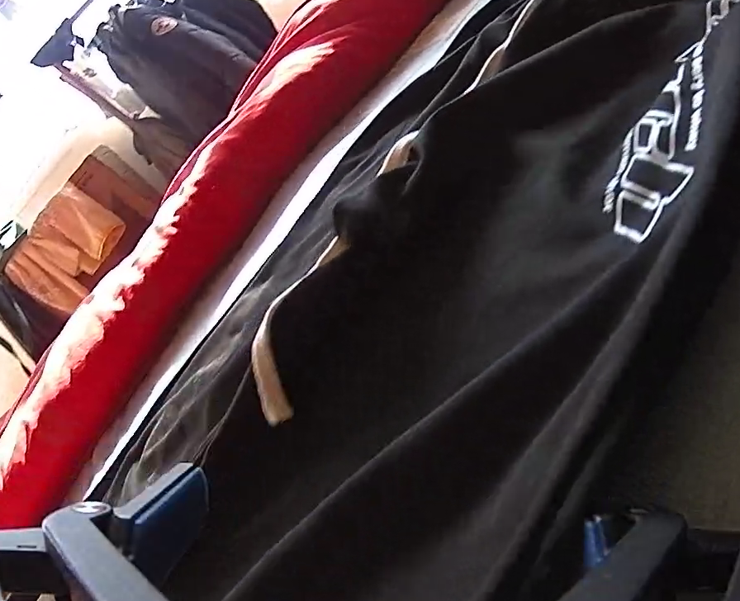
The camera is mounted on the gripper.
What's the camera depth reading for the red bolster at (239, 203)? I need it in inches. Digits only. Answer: 29.3
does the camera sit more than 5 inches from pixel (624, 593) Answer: No
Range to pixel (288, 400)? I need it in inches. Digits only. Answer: 11.0
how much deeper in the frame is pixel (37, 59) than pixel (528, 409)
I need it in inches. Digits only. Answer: 55.1
